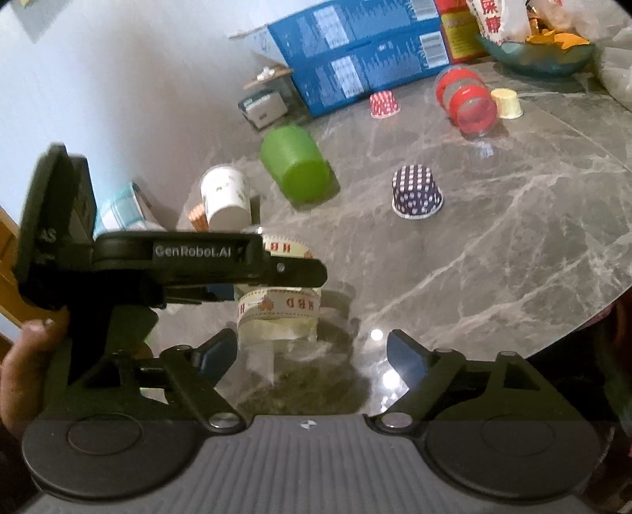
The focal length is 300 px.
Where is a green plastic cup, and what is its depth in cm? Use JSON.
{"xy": [290, 155], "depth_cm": 30.9}
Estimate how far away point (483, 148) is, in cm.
26.9
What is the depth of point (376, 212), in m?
0.28
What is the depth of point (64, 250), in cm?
9.6
